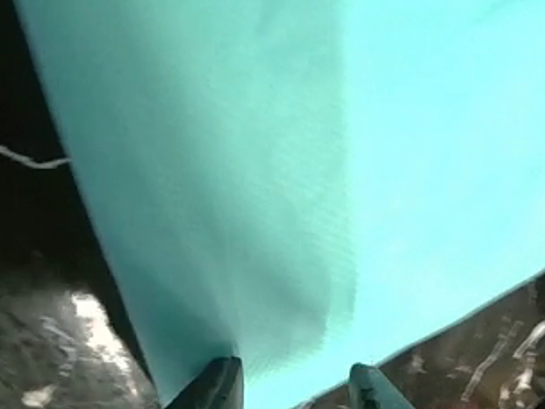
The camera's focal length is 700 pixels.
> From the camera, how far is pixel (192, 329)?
about 153 mm
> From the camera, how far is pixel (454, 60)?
about 141 mm
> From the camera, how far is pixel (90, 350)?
about 144 mm
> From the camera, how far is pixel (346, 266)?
about 162 mm
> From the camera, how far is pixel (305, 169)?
about 140 mm
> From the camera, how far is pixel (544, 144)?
about 174 mm
